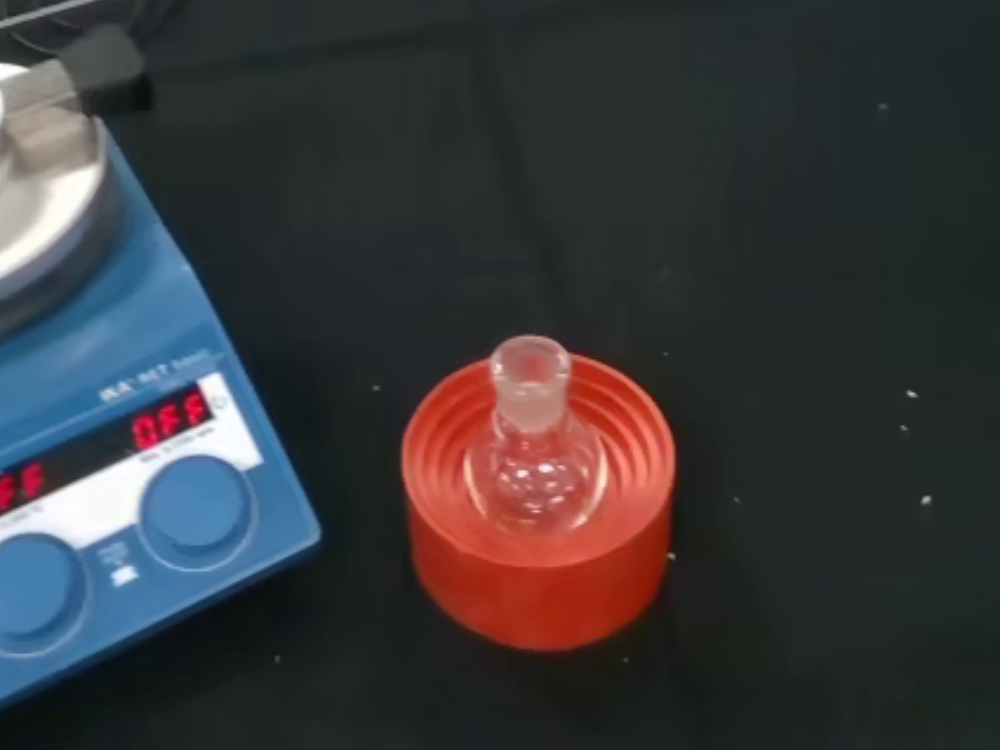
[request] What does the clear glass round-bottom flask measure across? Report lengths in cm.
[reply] 4.1 cm
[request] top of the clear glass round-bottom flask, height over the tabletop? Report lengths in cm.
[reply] 9.4 cm
